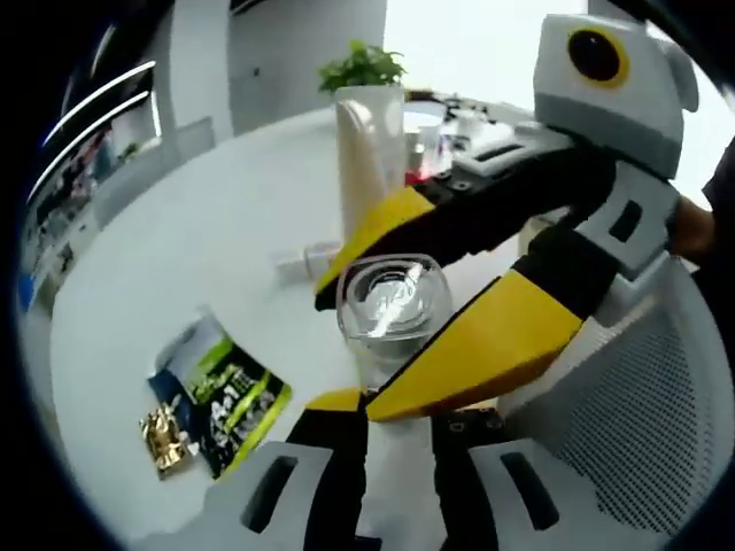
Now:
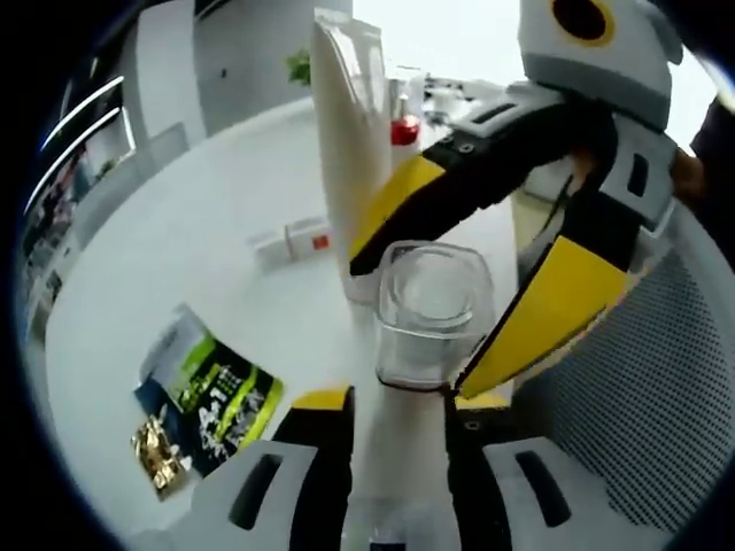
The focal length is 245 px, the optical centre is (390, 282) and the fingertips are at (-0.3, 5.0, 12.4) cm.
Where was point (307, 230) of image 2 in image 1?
[324, 253]
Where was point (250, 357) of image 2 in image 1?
[264, 362]
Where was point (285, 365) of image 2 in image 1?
[294, 372]
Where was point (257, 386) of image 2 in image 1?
[268, 388]
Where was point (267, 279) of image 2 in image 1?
[284, 292]
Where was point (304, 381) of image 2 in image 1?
[309, 388]
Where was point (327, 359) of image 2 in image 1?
[331, 369]
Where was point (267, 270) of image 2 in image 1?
[284, 284]
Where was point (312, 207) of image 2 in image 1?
[332, 228]
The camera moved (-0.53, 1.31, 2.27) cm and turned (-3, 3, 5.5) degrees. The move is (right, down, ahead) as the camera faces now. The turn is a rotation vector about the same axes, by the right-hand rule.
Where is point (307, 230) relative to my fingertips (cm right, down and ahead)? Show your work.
Same point in image 1: (324, 253)
Lens distortion: too large to triangulate
Depth ≈ 21.1 cm
Right of the camera ≈ -7.7 cm
Down from the camera ≈ -4.8 cm
Offset = (right, down, depth) − fingertips = (-7.7, -4.8, 21.1) − (-0.3, 5.0, 12.4) = (-7.4, -9.8, 8.7) cm
Would closing now pinch that exact spot? no
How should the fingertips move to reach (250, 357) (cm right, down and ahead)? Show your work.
Same point in image 1: (264, 362)
Lens distortion: too large to triangulate
Depth ≈ 16.0 cm
Right of the camera ≈ -10.8 cm
Down from the camera ≈ 5.8 cm
Offset = (right, down, depth) − fingertips = (-10.8, 5.8, 16.0) − (-0.3, 5.0, 12.4) = (-10.5, 0.8, 3.6) cm
Would closing now pinch that exact spot? no
